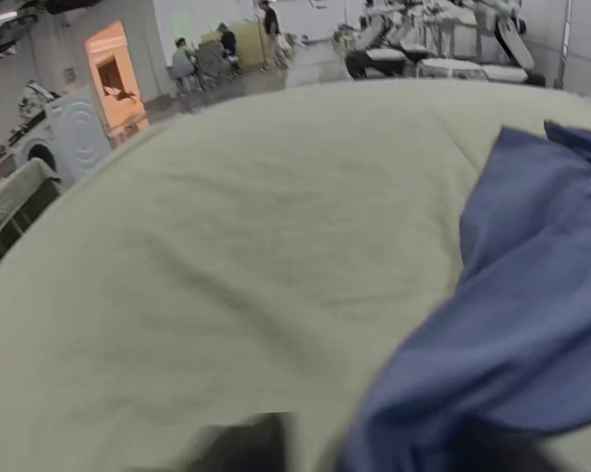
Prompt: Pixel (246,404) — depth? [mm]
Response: 140 mm

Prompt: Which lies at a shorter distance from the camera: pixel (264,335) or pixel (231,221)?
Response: pixel (264,335)

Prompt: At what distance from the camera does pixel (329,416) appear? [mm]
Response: 125 mm

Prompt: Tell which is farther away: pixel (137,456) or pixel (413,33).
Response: pixel (413,33)

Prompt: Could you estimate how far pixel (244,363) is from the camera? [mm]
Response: 161 mm

